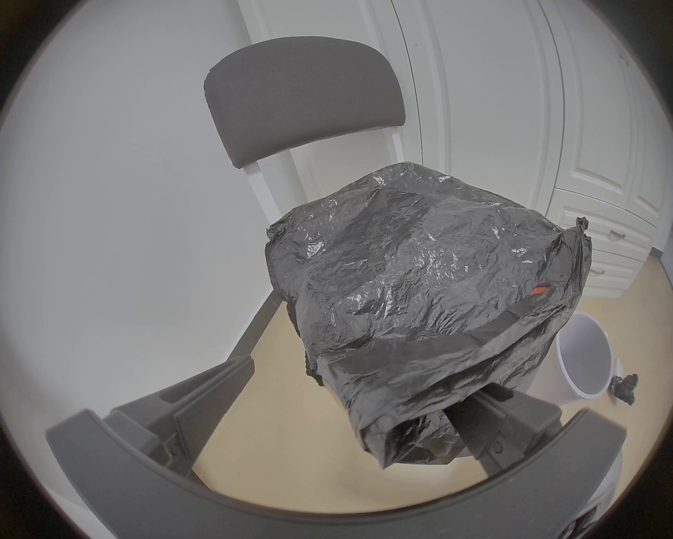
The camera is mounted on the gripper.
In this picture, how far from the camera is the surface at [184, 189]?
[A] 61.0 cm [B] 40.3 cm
B
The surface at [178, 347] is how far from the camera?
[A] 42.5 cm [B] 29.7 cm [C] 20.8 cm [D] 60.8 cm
A
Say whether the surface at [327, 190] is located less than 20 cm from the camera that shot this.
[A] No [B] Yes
A
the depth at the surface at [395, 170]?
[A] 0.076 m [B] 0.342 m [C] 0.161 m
B
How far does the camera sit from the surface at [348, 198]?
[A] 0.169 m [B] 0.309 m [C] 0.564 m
B
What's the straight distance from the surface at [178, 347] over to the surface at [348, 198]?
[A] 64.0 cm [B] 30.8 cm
A
